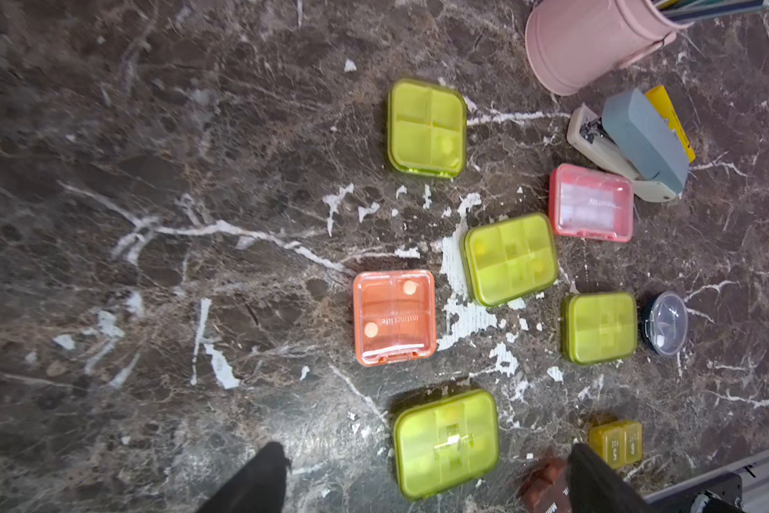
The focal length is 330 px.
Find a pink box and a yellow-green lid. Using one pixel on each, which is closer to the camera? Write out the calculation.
Pink box: at (592, 196), depth ≈ 35.0 cm
Yellow-green lid: at (447, 431), depth ≈ 28.3 cm
Compare the depths: 28.3 < 35.0
Closer to the camera: yellow-green lid
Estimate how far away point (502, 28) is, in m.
0.33
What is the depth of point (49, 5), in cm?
20.0
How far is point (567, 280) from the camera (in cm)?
36.5
